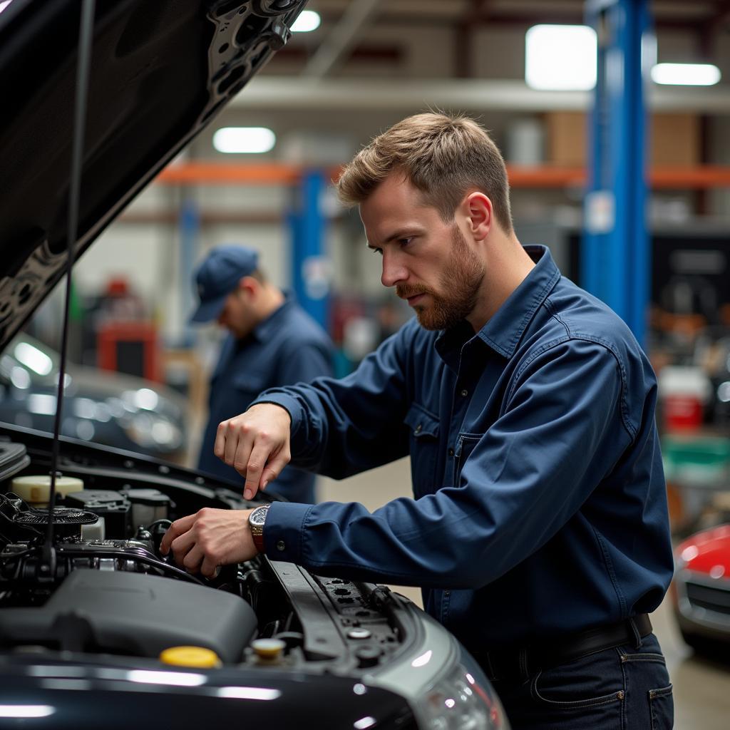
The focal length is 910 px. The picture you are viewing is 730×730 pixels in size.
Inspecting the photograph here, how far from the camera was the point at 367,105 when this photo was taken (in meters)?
10.9

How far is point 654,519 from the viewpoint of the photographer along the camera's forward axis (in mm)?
1469

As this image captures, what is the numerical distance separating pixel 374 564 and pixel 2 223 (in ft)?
3.22

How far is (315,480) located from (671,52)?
509 inches

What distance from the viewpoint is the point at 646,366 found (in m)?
1.48

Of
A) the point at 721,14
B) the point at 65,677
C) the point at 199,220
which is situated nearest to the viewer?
the point at 65,677

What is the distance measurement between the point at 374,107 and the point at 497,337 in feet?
32.9

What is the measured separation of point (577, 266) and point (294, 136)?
14.8 ft

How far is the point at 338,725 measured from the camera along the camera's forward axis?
3.27ft

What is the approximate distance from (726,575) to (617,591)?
2.48m

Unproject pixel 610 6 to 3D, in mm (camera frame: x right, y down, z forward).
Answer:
(1470, -2145, 5453)

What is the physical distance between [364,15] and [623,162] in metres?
5.78

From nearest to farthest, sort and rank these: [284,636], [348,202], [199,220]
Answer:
[284,636], [348,202], [199,220]

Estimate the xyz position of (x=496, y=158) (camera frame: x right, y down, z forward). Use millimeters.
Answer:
(226, -354, 1562)

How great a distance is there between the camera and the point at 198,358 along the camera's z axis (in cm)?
1305

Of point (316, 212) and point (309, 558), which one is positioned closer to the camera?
point (309, 558)

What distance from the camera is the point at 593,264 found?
5.73 meters

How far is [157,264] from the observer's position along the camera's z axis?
17.4 m

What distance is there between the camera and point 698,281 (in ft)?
35.3

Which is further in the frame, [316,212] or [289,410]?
[316,212]

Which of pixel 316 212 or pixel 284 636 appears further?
pixel 316 212

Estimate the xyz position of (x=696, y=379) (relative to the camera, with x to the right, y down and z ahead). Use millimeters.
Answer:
(2698, 119, 7406)

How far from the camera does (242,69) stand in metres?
1.80
